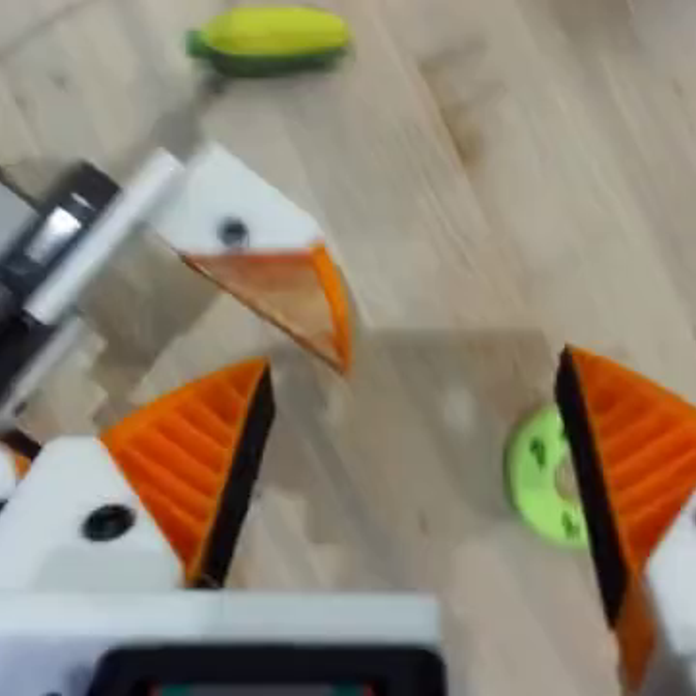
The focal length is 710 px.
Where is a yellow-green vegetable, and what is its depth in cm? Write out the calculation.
Position in the image: (273, 37)
Edge pixels: (186, 42), (348, 42)
Span in the image = 348 - 186 = 162 px
Real span ≈ 9.2 cm
Distance = focal length · real span / span in the image = 710 · 9.2 / 162 = 40.3 cm
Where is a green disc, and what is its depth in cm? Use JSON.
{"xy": [542, 474], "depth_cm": 43.0}
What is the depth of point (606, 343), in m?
0.45
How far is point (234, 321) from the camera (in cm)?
43.4
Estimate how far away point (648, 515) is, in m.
0.12
